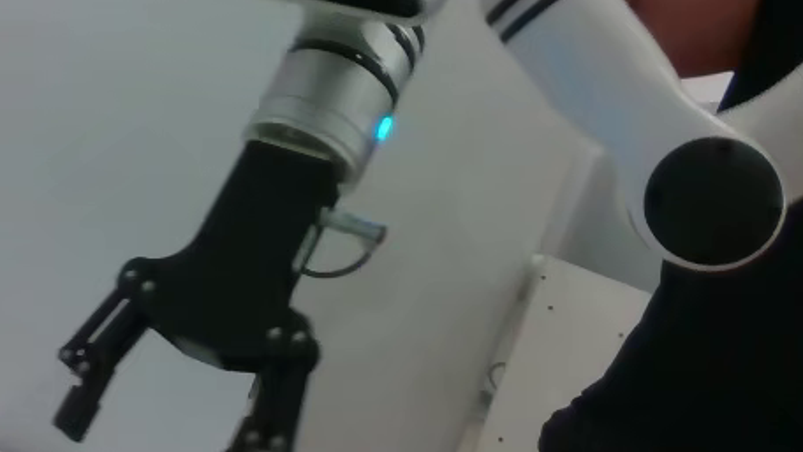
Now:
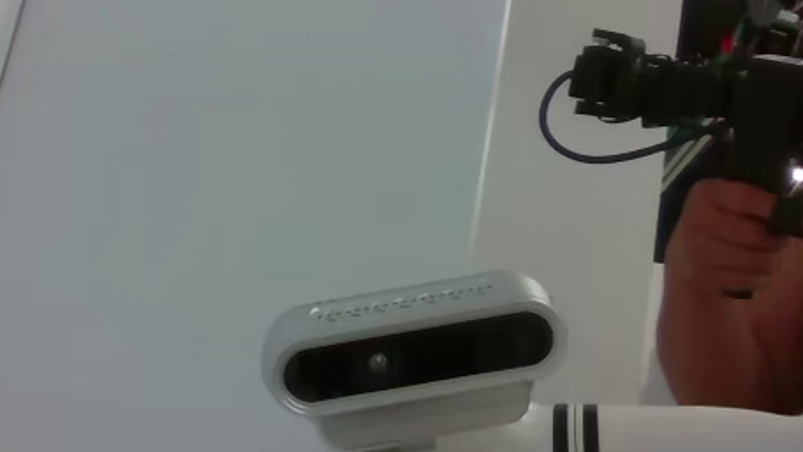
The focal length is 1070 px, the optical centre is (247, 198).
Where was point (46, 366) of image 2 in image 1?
[18, 0]
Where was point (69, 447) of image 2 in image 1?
[30, 75]
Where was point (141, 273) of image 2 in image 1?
out of view
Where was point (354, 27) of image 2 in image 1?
out of view
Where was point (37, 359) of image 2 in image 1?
out of view
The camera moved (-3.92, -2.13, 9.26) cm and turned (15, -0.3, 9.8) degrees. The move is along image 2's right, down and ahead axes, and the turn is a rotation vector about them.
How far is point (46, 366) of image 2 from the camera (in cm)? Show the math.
Match in image 1: (18, 0)
Lens distortion: small
Without the rotation = (18, 0) rotated by (-15, 0.3, -9.8) degrees = (20, 322)
Shift in y = 322 − 366 = -44 px
Pixels from centre = 322 − 198 = 124 px
Depth = (focal length × move down − pixels from centre × move ahead) / shift = (1070 × (-2.13) − 124 × 9.26) / (-44) = (-2279.1 − 1148.24) / (-44) = -3427.34 / (-44) = 77.9 cm
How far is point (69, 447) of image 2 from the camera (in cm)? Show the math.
Match in image 1: (30, 75)
Lens distortion: small
Without the rotation = (30, 75) rotated by (-15, 0.3, -9.8) degrees = (40, 394)
Shift in y = 394 − 447 = -53 px
Pixels from centre = 394 − 198 = 196 px
Depth = (focal length × move down − pixels from centre × move ahead) / shift = (1070 × (-2.13) − 196 × 9.26) / (-53) = (-2279.1 − 1814.96) / (-53) = -4094.06 / (-53) = 77.2 cm
